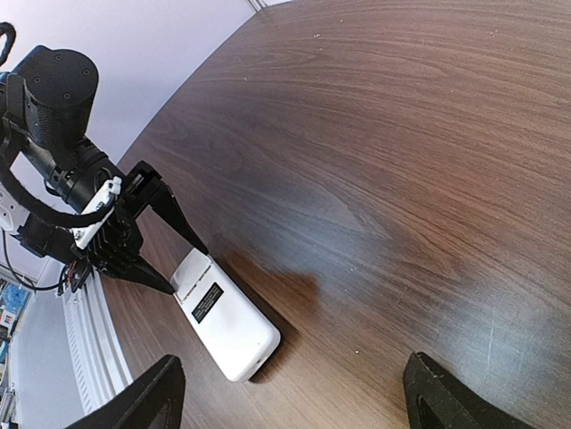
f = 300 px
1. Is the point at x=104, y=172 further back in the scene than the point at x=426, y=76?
No
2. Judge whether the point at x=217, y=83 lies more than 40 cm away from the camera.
Yes
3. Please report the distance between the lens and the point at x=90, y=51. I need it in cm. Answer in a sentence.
Measured from the camera, the point at x=90, y=51 is 52.3 cm away.
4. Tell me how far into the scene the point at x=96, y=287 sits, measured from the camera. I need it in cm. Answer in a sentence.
Looking through the camera, the point at x=96, y=287 is about 41.0 cm away.
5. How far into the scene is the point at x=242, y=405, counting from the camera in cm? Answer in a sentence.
As far as I can tell, the point at x=242, y=405 is 20.2 cm from the camera.
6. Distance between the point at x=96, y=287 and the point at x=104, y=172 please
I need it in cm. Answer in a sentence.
The direct distance between the point at x=96, y=287 and the point at x=104, y=172 works out to 28.8 cm.
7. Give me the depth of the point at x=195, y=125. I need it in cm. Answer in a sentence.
The estimated depth of the point at x=195, y=125 from the camera is 48.1 cm.
